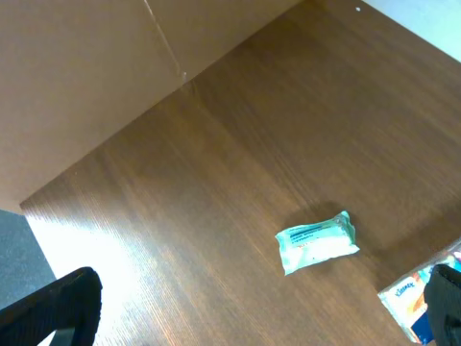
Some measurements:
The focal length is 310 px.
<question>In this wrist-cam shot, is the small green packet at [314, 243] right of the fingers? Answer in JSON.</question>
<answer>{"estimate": true}</answer>
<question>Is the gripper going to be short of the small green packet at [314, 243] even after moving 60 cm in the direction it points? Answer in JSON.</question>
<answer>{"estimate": false}</answer>
